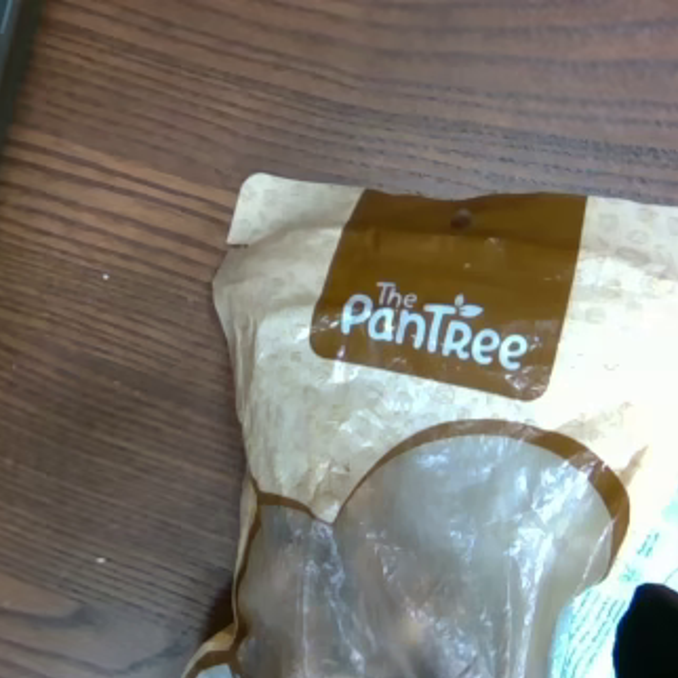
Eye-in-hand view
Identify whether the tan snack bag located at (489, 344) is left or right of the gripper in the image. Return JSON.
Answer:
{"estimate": "right"}
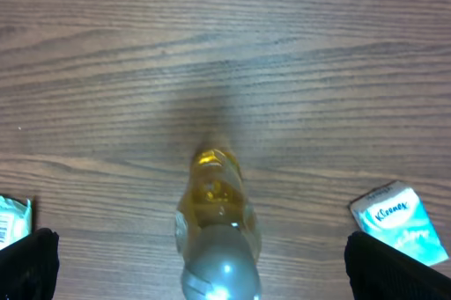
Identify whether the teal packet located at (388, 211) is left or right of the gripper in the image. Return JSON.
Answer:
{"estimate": "right"}
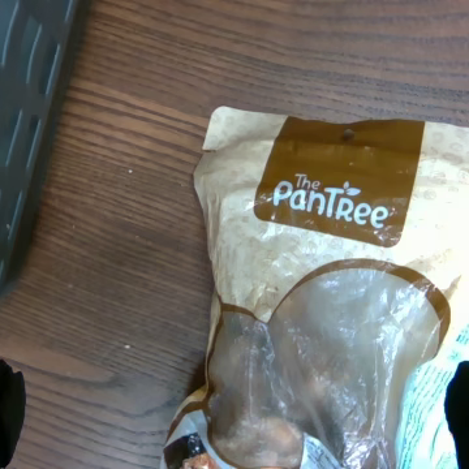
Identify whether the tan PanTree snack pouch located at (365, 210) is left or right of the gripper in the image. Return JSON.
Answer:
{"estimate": "right"}
